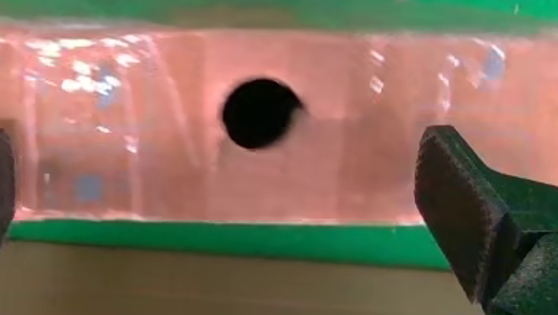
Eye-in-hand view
### what is distance of point (411, 242) to the camera
43.0 centimeters

### I need the actual distance from point (146, 267) to point (338, 299), not the on-screen one.
11.4 centimeters

### Please determine how far apart point (284, 260) and point (199, 270) are.
5.8 centimeters

### Need depth of point (338, 299) from the camera.
38.8 centimeters

